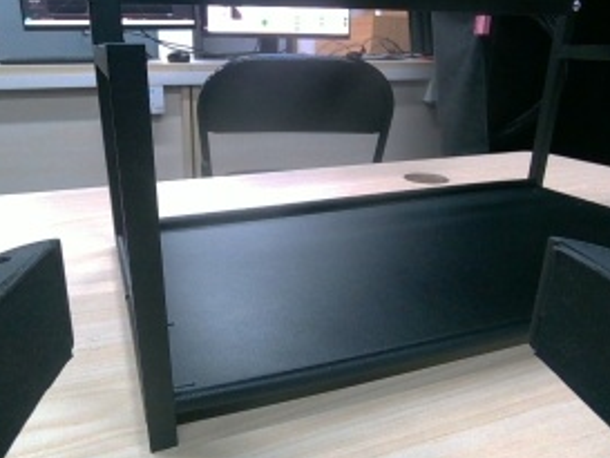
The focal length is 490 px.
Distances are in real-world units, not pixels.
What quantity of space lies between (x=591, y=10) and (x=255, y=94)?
38.00 inches

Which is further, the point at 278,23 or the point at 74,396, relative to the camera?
the point at 278,23

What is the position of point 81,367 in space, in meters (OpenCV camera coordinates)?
(-0.115, 0.071, 0.238)

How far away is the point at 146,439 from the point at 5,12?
1799 mm

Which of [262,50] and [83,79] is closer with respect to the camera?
[83,79]

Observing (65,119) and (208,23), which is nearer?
(65,119)

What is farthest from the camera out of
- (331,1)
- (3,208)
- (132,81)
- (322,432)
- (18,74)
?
(18,74)

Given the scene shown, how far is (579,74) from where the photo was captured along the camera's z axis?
4.720ft

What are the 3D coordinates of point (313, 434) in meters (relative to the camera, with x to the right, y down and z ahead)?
(0.003, 0.087, 0.206)

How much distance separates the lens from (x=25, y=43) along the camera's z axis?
61.32 inches

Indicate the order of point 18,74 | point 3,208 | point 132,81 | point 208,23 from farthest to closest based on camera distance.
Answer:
point 208,23 → point 18,74 → point 3,208 → point 132,81

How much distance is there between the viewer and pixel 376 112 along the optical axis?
1.120m

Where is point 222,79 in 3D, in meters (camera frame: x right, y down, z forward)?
(-0.183, -0.329, 1.052)

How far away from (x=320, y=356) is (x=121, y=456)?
0.333 ft

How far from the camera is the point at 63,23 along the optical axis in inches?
61.68

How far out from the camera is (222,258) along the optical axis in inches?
13.77

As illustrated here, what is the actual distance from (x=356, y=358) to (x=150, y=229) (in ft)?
0.409

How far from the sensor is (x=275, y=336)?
256 millimetres

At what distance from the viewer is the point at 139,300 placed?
0.587ft

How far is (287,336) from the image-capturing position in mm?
257

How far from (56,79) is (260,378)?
1376 mm

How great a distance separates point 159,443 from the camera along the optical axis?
193 millimetres

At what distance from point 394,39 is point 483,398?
2191 millimetres
